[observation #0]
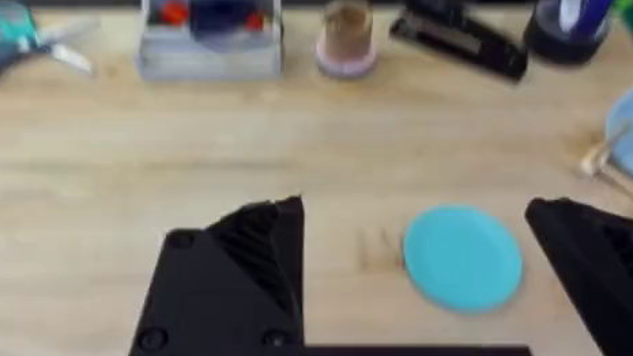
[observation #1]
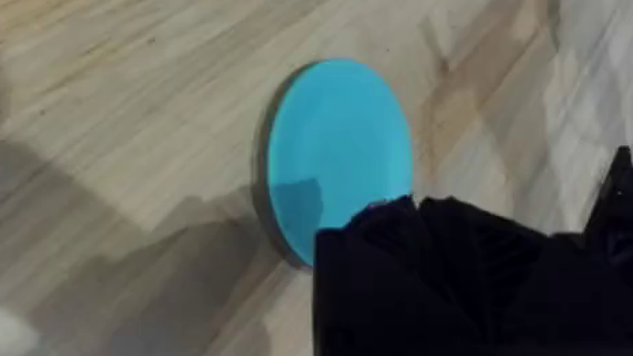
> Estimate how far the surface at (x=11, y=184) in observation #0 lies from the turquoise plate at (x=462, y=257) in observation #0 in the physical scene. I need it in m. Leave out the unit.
0.493
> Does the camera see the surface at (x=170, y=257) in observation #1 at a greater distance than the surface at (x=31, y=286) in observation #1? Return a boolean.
true
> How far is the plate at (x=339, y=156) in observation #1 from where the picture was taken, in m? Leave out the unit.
0.267
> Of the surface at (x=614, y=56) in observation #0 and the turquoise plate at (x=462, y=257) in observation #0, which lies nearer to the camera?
turquoise plate at (x=462, y=257) in observation #0
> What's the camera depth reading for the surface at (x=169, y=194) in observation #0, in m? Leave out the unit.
0.540
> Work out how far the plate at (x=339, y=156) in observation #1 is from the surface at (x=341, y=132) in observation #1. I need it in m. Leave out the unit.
0.013
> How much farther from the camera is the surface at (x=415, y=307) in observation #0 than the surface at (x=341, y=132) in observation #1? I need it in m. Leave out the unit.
0.209
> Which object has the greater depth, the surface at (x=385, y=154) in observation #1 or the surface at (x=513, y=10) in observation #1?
surface at (x=513, y=10) in observation #1
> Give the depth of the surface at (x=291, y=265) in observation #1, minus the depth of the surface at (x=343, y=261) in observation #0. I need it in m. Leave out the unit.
-0.251
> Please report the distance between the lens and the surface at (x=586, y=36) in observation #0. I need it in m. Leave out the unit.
0.613
